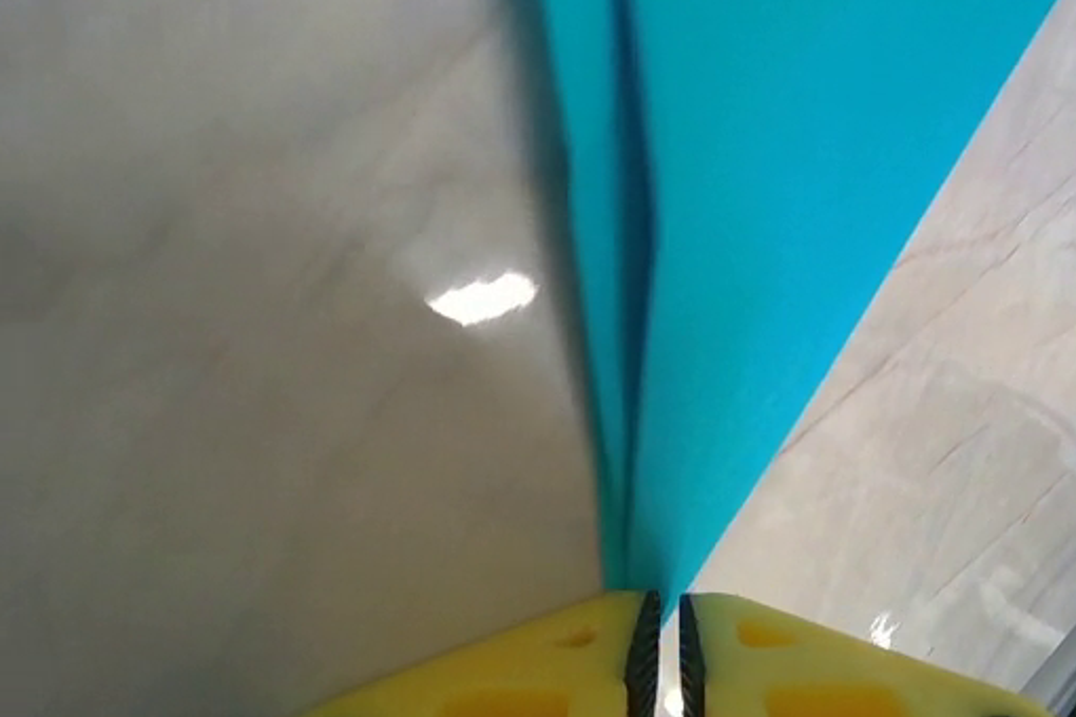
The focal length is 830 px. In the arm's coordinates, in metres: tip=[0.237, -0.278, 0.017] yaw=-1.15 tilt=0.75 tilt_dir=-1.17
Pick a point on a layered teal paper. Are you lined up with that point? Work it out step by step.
Layered teal paper: pixel (798, 1)
Where the gripper would land if lowered vertically: (645, 619)
Gap right in the picture ~ 0.017 m
Gap up in the picture ~ 0.066 m
Picture right, in the arm's axes = (cos(yaw), sin(yaw)) = (cos(-1.15), sin(-1.15)) = (0.408, -0.913)
Picture up, in the arm's axes = (-sin(yaw), cos(yaw)) = (0.913, 0.408)
Move = gap right * picture right + gap up * picture up = 0.017 * (0.408, -0.913) + 0.066 * (0.913, 0.408) = (0.067, 0.011) m
Goal = tip + move = (0.237, -0.278) + (0.067, 0.011) = (0.304, -0.267) m
Length of the move = sqrt(0.067**2 + 0.011**2) = 0.068 m
Lined up (within 0.02 m)? 0.068 >= 0.02, so no
